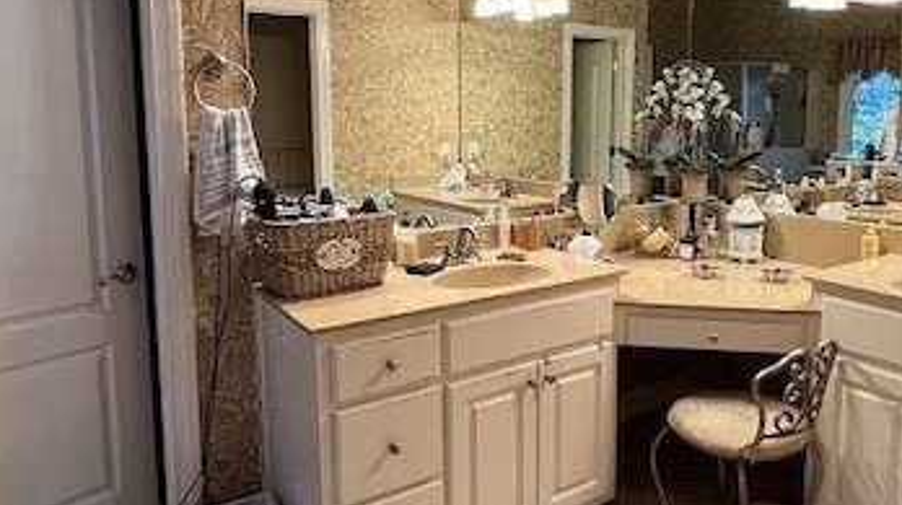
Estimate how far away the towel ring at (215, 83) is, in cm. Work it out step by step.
Endpoints: (189, 80), (256, 81)
Actual size ≈ 19.5 cm
Size in pixels = √((256 − 189)² + (81 − 80)²) = 67 px
Focal length ≈ 730 px
Distance from the camera = focal length × actual size ÷ size in pixels = 730 × 19.5 ÷ 67 = 212.5 cm
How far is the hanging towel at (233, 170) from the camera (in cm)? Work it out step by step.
Endpoints: (226, 107), (226, 233)
Actual size ≈ 35.3 cm
Size in pixels = 233 − 107 = 126 px
Distance from the camera = focal length × actual size ÷ size in pixels = 730 × 35.3 ÷ 126 = 204.5 cm
